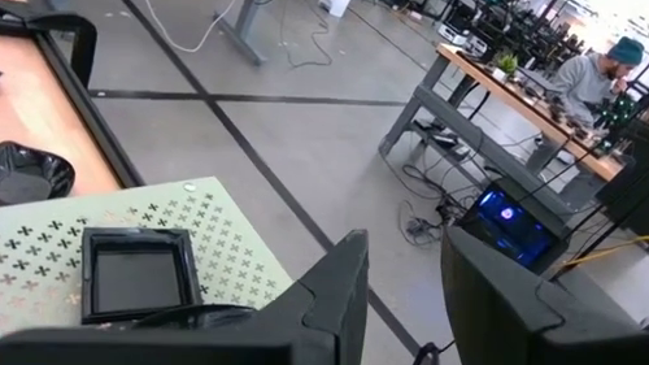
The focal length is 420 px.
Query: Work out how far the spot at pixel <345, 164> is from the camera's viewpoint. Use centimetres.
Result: It's 259.2 centimetres away.
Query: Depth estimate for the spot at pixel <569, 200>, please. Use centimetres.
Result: 215.2 centimetres.
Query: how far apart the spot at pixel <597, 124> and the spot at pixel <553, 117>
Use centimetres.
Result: Around 33.1 centimetres.
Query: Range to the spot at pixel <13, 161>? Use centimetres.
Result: Close to 47.0 centimetres.
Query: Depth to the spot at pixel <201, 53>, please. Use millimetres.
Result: Close to 2840 millimetres.
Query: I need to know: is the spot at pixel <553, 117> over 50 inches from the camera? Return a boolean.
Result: True
